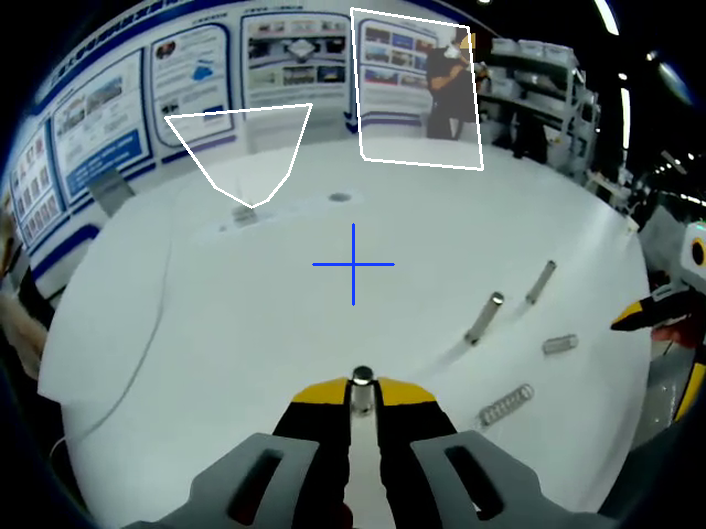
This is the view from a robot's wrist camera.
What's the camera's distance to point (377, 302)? Roughly 22.9 cm.
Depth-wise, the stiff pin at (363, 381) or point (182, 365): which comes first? It's the stiff pin at (363, 381).
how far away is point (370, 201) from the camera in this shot It's about 40.6 cm away.
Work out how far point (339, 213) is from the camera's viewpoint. I'd say 36.8 cm.
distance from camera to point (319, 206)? It's 38.5 cm away.
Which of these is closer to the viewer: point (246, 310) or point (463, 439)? point (463, 439)
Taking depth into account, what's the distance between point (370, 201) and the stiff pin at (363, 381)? ~34.7 cm
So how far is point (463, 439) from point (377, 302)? My estimate is 17.8 cm.
